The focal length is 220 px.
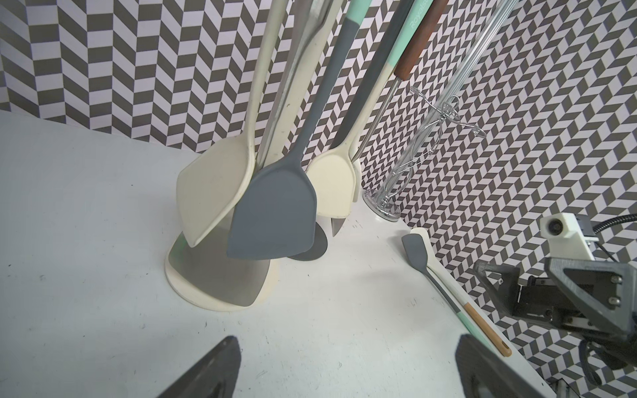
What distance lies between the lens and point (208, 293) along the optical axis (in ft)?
0.842

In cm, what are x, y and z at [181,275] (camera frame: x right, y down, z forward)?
(-18.3, 6.8, 26.1)

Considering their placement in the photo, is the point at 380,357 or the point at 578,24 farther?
the point at 578,24

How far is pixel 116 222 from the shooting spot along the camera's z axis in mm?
276

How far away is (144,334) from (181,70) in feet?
1.267

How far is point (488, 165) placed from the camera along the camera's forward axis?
67.8cm

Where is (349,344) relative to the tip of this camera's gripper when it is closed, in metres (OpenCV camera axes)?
(0.015, 0.123, 0.223)

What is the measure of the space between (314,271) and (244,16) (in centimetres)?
42.5

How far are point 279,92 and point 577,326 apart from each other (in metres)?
0.386

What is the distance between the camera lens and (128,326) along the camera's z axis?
0.211 metres

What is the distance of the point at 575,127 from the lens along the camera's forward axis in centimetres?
54.8

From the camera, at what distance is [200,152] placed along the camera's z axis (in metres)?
0.476

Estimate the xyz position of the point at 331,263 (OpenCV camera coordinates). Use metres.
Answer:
(-0.013, 0.089, 0.427)

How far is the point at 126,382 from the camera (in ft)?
0.604

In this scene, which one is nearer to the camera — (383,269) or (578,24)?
(383,269)

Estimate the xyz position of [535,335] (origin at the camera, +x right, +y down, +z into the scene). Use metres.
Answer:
(0.523, 0.301, 0.592)

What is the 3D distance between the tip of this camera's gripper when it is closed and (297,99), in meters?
0.180

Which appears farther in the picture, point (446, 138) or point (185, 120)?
point (446, 138)

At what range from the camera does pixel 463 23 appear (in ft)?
2.056

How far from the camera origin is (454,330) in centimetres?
46.7

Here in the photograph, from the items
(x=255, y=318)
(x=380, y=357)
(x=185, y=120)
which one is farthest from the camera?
(x=185, y=120)

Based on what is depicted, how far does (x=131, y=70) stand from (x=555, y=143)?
90.7 centimetres

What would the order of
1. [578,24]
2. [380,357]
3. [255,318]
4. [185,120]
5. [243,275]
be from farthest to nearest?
[578,24]
[185,120]
[380,357]
[255,318]
[243,275]

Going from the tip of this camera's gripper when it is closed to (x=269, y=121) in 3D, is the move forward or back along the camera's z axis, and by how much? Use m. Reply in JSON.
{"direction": "forward", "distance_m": 0.095}

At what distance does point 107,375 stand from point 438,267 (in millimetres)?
661

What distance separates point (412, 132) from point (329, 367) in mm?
749

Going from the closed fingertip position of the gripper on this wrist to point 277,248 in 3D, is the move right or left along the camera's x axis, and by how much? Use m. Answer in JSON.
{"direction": "left", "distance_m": 0.067}
